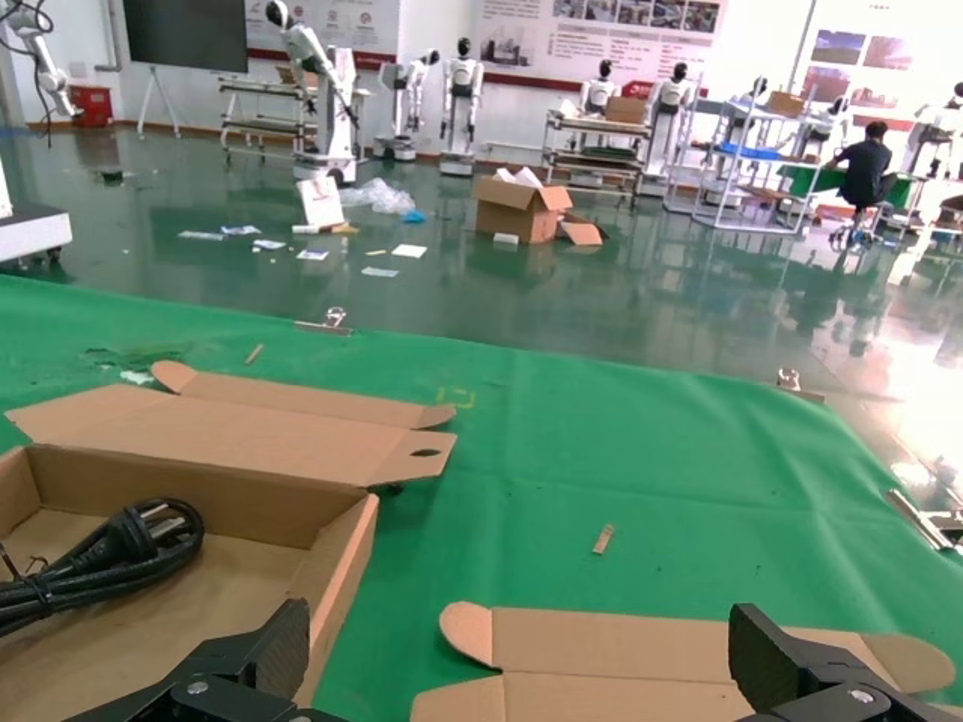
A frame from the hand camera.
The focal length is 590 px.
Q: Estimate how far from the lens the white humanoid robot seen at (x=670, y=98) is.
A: About 501.9 cm.
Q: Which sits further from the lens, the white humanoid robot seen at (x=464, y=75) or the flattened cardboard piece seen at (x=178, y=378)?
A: The white humanoid robot.
